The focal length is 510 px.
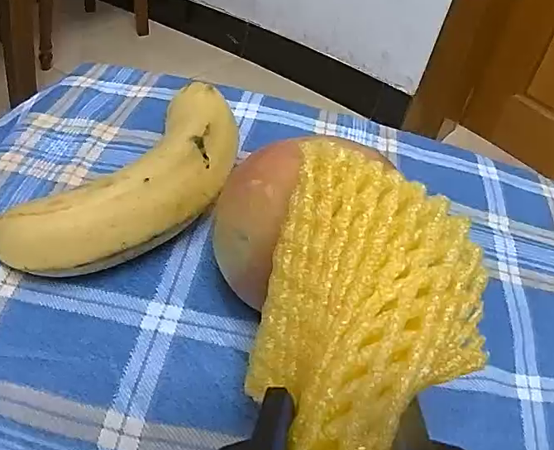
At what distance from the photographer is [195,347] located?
0.569 ft

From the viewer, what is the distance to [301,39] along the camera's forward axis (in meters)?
1.450

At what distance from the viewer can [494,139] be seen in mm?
1469

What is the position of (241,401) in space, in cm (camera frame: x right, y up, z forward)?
(-1.3, -5.8, 16.1)

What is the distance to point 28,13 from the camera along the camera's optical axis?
40.55 inches

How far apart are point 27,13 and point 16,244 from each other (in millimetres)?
1119

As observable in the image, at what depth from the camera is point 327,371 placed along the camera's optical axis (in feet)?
0.321

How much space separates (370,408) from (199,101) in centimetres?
18.1

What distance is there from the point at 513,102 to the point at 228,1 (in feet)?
3.088

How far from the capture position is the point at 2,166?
22.4 cm

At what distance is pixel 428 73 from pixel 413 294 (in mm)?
1284

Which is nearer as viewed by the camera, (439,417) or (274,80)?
(439,417)

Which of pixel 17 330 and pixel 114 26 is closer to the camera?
pixel 17 330

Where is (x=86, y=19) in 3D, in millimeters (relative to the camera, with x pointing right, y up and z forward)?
(-724, 768, 1696)

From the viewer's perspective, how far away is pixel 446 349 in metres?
0.102

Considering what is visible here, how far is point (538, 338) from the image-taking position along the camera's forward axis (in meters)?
0.204

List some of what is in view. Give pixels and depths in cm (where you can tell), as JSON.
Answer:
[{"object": "banana", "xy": [114, 207], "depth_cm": 17.6}, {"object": "yellow foam fruit net", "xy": [366, 306]}, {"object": "apple", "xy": [250, 215], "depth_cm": 15.6}, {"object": "blue plaid tablecloth", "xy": [40, 389], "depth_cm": 15.0}]
